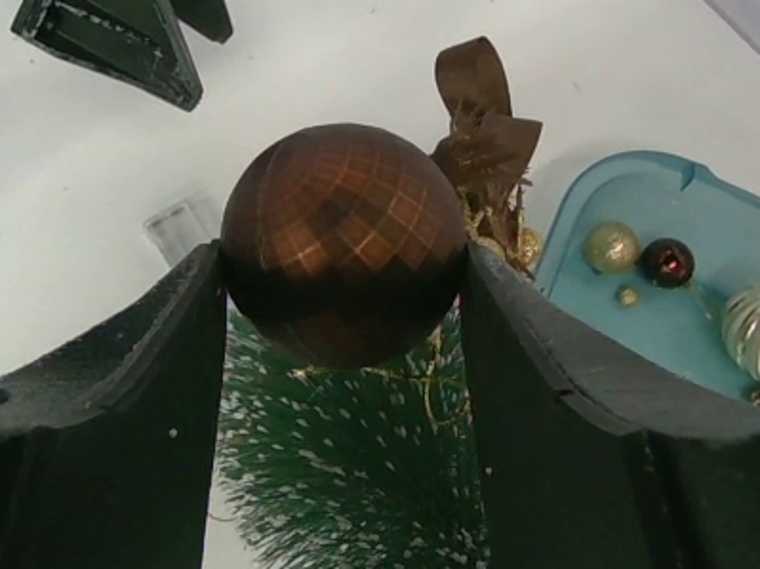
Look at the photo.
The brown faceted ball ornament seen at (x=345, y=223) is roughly 0.05 m across.
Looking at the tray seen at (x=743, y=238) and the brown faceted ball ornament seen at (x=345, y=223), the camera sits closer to the brown faceted ball ornament.
